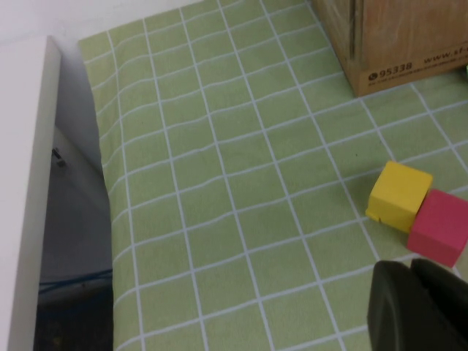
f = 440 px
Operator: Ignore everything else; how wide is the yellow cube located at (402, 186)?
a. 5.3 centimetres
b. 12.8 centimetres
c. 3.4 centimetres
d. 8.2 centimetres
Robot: c
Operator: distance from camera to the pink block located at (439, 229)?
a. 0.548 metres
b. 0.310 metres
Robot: b
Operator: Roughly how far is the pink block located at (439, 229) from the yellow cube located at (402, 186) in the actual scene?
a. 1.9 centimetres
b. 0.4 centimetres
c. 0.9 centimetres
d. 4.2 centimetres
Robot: d
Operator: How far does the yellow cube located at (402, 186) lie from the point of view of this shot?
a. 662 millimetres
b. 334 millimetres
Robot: b
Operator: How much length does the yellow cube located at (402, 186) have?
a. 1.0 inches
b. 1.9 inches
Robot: b
